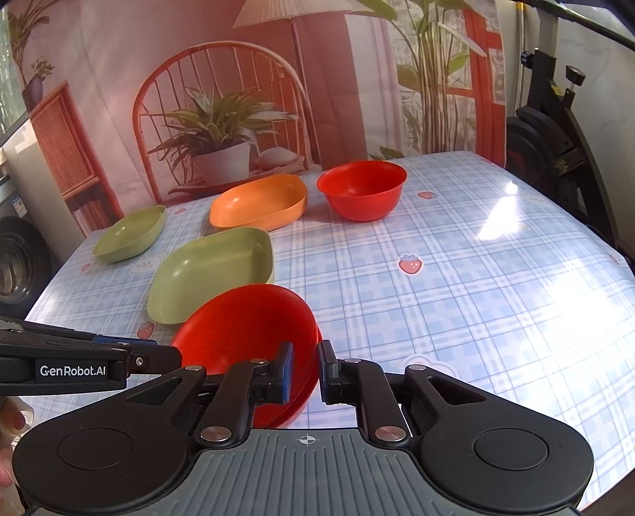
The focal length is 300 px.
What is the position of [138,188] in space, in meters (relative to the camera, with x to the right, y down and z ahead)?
(-0.436, -0.233, 0.670)

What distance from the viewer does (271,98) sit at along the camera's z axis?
55.4 cm

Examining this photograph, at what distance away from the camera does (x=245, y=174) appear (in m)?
0.664

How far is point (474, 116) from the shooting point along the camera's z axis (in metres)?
0.555

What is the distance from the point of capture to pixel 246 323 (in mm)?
200

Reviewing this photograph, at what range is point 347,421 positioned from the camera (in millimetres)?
192

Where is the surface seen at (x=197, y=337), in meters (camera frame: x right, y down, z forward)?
(-0.075, 0.042, 0.196)

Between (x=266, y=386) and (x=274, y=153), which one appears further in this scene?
(x=274, y=153)

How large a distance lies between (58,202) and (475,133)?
1648 millimetres

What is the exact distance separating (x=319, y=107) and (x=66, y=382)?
65.8 centimetres

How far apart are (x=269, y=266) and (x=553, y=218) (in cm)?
39.9

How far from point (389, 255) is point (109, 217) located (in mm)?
766

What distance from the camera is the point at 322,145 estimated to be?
0.643 meters

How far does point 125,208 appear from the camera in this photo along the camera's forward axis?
0.694 meters

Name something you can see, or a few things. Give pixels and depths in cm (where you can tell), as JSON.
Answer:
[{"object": "washing machine", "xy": [16, 262]}, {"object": "bench", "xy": [455, 254], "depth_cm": 29.5}]

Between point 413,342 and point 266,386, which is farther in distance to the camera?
point 413,342

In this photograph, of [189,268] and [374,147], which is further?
[374,147]

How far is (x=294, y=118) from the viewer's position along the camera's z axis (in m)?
0.591
